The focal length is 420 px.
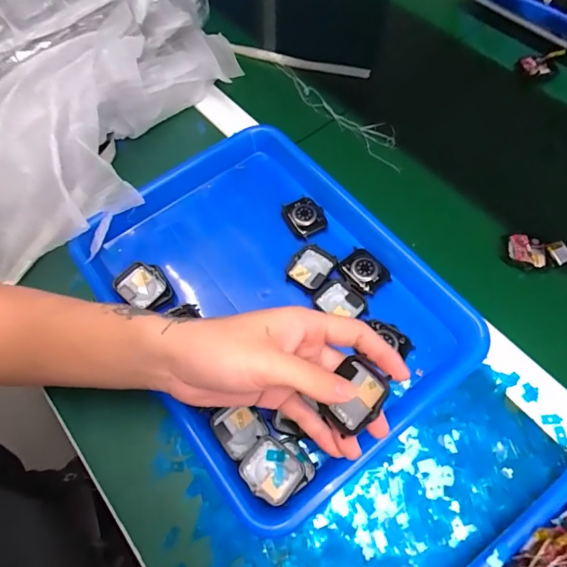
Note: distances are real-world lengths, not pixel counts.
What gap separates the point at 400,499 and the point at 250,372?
0.569ft

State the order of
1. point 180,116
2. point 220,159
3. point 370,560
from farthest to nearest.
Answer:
1. point 180,116
2. point 220,159
3. point 370,560

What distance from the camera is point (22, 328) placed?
307 millimetres

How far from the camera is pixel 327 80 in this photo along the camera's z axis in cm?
79.5

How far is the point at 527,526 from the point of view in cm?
29.1

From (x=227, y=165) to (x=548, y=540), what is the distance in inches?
16.74

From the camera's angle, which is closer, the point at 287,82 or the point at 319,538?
the point at 319,538

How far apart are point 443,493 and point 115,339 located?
26.7 centimetres

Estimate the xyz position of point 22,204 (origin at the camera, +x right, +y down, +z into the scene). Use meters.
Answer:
(-0.255, -0.077, 0.414)

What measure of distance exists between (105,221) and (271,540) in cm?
32.1

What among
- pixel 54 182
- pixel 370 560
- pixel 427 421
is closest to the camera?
pixel 370 560

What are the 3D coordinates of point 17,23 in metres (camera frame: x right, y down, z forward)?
(-0.256, -0.251, 0.408)

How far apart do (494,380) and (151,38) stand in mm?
488

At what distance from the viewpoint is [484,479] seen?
32.6cm

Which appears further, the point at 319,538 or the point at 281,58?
the point at 281,58

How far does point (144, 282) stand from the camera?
402 mm

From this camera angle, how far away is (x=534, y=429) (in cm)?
34.4

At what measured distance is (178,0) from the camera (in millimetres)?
494

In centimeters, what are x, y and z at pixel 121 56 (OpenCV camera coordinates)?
(-15.7, -22.0, 41.0)

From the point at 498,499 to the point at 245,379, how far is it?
22.6 cm

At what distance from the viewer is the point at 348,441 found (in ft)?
0.888

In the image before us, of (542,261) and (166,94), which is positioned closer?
(542,261)

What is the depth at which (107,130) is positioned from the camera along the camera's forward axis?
0.486 metres
